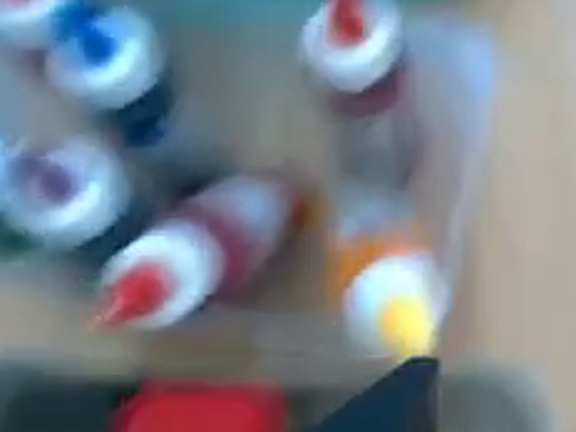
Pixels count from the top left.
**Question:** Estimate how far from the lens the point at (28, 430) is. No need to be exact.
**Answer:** 256 mm.

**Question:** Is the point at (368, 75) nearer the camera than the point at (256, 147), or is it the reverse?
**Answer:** The point at (368, 75).

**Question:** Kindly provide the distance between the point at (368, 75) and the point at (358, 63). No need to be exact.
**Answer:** 6 mm.

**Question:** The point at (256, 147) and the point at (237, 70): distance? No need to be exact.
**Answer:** 39 mm.

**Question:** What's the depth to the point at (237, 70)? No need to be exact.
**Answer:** 383 mm.

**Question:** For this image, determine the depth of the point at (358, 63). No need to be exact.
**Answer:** 264 mm.

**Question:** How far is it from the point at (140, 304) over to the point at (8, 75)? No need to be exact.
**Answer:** 190 mm.

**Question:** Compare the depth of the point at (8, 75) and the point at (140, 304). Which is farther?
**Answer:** The point at (8, 75).

